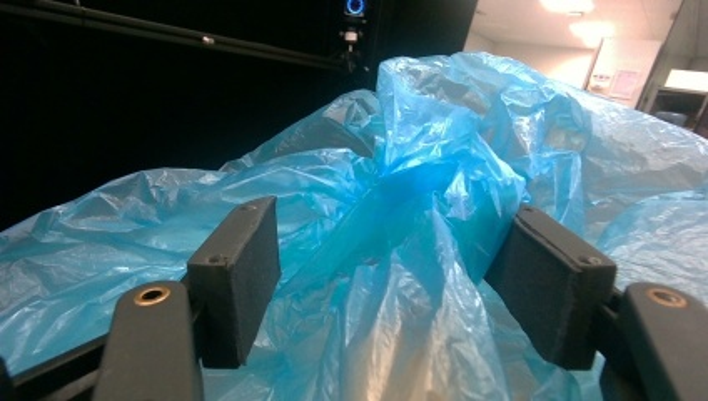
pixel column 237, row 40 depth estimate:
1.0m
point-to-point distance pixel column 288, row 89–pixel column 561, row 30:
4.5m
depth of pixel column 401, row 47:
1.3m
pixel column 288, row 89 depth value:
1.3m
